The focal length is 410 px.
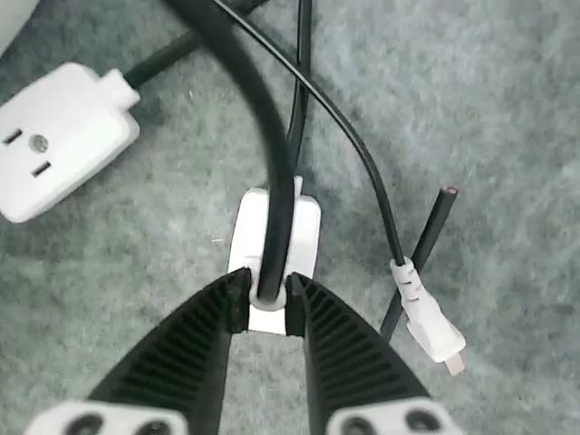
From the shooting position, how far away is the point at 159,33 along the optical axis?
0.418ft

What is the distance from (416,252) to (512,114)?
5.6 centimetres

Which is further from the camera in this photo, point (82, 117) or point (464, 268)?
point (464, 268)

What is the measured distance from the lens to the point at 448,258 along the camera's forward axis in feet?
0.496

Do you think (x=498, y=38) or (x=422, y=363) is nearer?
(x=498, y=38)

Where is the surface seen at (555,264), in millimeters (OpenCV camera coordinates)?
(96, 17, 153)

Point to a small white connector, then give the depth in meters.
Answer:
[429,322], 0.140 meters

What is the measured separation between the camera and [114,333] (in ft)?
0.515

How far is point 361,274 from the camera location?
152mm

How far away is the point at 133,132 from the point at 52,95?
0.075ft

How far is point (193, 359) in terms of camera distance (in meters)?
0.091

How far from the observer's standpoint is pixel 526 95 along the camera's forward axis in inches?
5.36

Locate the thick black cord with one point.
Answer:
(277, 163)

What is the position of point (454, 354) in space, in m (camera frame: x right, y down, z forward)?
(0.054, 0.047, 0.142)

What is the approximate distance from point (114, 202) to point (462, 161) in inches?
4.77

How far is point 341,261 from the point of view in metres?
0.151

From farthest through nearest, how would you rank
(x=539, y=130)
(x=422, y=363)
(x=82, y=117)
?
(x=422, y=363) > (x=539, y=130) > (x=82, y=117)

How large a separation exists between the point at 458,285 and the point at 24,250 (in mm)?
159

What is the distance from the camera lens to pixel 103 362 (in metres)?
0.161
